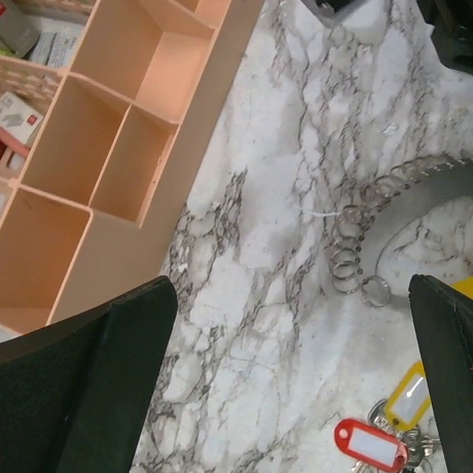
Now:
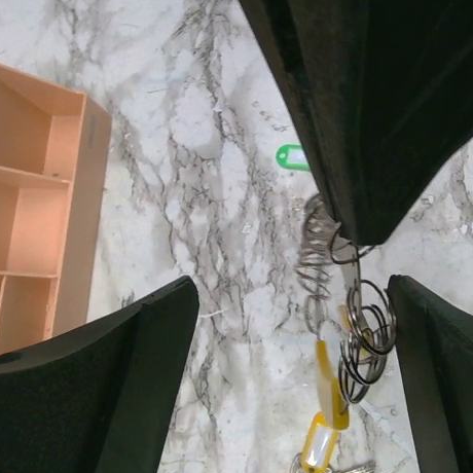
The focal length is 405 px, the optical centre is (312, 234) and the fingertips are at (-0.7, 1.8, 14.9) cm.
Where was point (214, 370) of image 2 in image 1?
[312, 276]
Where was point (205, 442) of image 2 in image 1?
[281, 351]
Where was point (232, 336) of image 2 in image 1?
[342, 246]
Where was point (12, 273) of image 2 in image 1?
[138, 104]
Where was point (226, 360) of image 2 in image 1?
[328, 270]
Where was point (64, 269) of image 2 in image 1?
[184, 124]
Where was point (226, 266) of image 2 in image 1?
[356, 166]
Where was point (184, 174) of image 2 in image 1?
[334, 55]
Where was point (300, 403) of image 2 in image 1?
[401, 343]
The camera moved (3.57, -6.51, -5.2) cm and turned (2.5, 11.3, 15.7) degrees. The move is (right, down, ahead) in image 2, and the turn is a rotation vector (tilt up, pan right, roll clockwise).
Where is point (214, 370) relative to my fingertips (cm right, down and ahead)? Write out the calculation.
Match in image 1: (312, 276)
Lens distortion: small
Without the rotation = (312, 276) rotated by (-2.5, -11.3, -15.7) degrees = (246, 304)
Parallax in y = 304 − 370 = -66 px
Pixels from centre = 304 − 234 = 70 px
Depth = (focal length × move down − pixels from centre × move ahead) / parallax = (405 × (-6.51) − 70 × (-5.2)) / (-66) = (-2636.55 − (-364)) / (-66) = -2272.55 / (-66) = 34.4 cm
Right of the camera = (x − centre x) × depth / focal length = (214 − 312) × 34.4 / 405 = -8.3 cm
Down from the camera = (y − centre y) × depth / focal length = (370 − 234) × 34.4 / 405 = 11.6 cm
From the fingertips = (right, down, depth) − fingertips = (-8.3, 11.6, 34.4) − (-0.7, 1.8, 14.9) = (-7.6, 9.8, 19.5) cm
Is that point where the fingertips would close? no
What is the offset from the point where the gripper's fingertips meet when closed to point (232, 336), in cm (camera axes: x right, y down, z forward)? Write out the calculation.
Match in image 1: (342, 246)
Lens distortion: small
Without the rotation = (342, 246) rotated by (-2.5, -11.3, -15.7) degrees = (267, 266)
Parallax in y = 266 − 336 = -70 px
Pixels from centre = 266 − 234 = 32 px
Depth = (focal length × move down − pixels from centre × move ahead) / parallax = (405 × (-6.51) − 32 × (-5.2)) / (-70) = (-2636.55 − (-166.4)) / (-70) = -2470.15 / (-70) = 35.3 cm
Right of the camera = (x − centre x) × depth / focal length = (232 − 312) × 35.3 / 405 = -7.0 cm
Down from the camera = (y − centre y) × depth / focal length = (336 − 234) × 35.3 / 405 = 8.9 cm
From the fingertips = (right, down, depth) − fingertips = (-7.0, 8.9, 35.3) − (-0.7, 1.8, 14.9) = (-6.3, 7.1, 20.4) cm
Is that point where the fingertips would close? no
